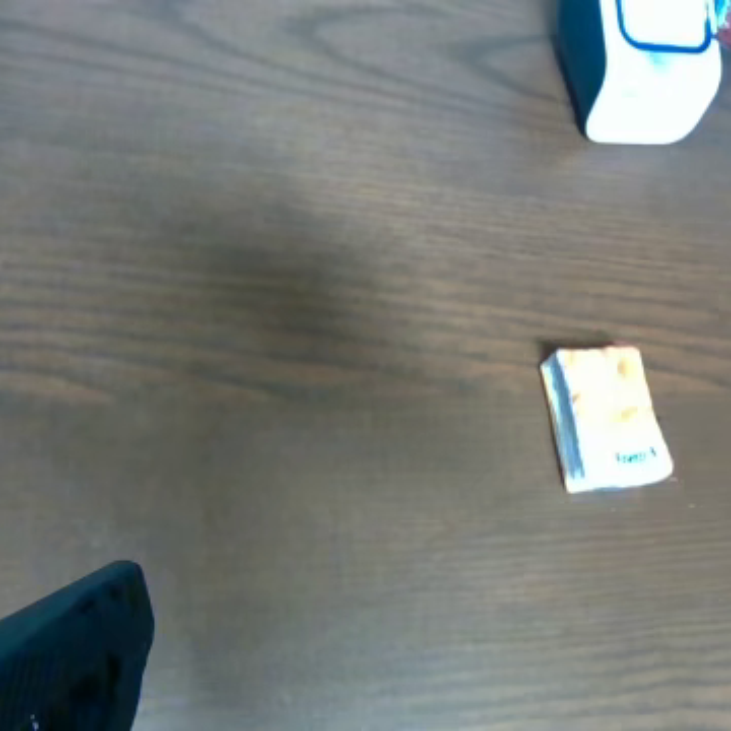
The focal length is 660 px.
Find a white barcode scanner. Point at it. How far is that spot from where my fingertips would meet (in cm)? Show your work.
Where the fingertips would meet: pixel (457, 600), depth ~ 9.5 cm
White barcode scanner: pixel (636, 43), depth ~ 40.6 cm
Ahead = object depth - fingertip depth = 40.6 - 9.5 = 31.1 cm
Right of the fingertips ~ 10.8 cm
Down from the fingertips ~ -23.4 cm
Straight-line distance = sqrt(ahead**2 + right**2 + down**2) = sqrt(31.1**2 + 10.8**2 + (-23.4)**2) = 40.4 cm
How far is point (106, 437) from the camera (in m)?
0.297
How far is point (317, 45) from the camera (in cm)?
42.0
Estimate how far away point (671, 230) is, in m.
0.448
